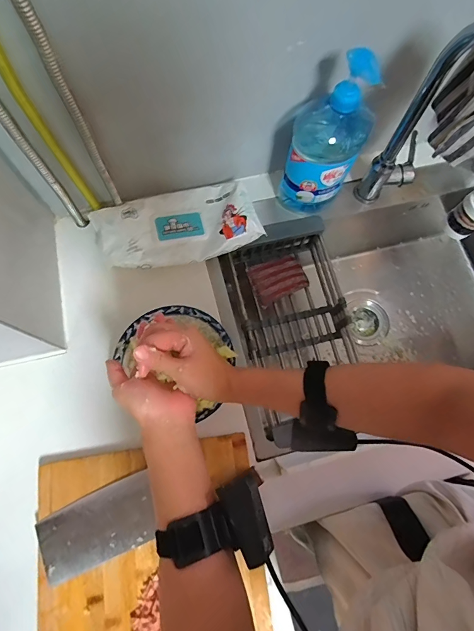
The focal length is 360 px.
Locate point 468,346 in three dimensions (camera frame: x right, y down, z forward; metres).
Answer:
(0.535, 0.071, 0.825)

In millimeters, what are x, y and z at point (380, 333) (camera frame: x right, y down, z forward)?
(336, 42, 835)

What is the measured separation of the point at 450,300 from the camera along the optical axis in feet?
2.792

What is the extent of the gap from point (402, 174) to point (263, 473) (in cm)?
56.3

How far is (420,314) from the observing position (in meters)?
0.846

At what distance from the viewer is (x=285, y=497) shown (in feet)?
1.778

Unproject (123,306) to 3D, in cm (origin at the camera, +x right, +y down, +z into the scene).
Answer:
(-19.3, -1.6, 60.9)

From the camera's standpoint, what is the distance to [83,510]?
1.655 feet

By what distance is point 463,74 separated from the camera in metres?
0.401

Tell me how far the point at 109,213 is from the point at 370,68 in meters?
0.423

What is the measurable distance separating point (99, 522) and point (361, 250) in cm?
75.4

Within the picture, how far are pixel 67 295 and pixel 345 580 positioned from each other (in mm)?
586

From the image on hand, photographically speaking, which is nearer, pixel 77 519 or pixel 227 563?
pixel 227 563

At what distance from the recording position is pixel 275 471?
0.545 meters

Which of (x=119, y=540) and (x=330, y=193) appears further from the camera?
(x=330, y=193)

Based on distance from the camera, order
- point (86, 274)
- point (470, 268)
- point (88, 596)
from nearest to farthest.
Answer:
point (88, 596)
point (86, 274)
point (470, 268)

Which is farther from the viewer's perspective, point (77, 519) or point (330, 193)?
point (330, 193)

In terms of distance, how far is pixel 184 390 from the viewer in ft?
1.232

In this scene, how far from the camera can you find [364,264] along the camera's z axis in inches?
33.68

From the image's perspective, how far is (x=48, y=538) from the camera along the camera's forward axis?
0.495 metres

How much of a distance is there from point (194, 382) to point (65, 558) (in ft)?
1.149

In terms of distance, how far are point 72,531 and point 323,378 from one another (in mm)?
420

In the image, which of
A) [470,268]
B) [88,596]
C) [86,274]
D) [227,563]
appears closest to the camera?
[227,563]
